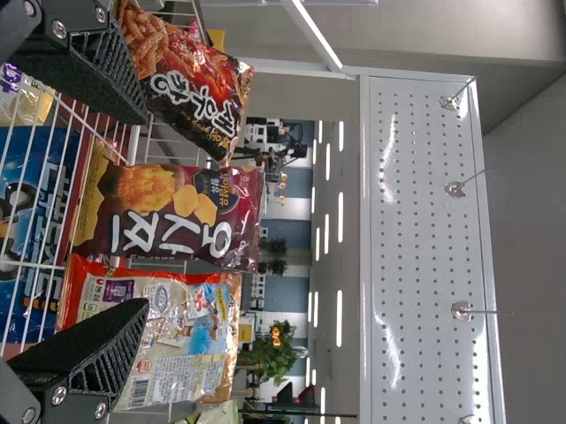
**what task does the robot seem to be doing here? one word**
picking

**Give me the range from the camera to pixel (195, 219). I need it in inches. Round it. Spell it out.**
Seventeen inches

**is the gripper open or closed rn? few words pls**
open, jaws wide apart

**Does the camera see the maroon bag seen at (169, 212) at a greater distance than pixel (55, 37)?**
Yes

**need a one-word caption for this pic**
Snacks

**Pixel (490, 317) is how far from the maroon bag seen at (169, 212) (inches)? Round it. Spell it out.**
Eighteen inches

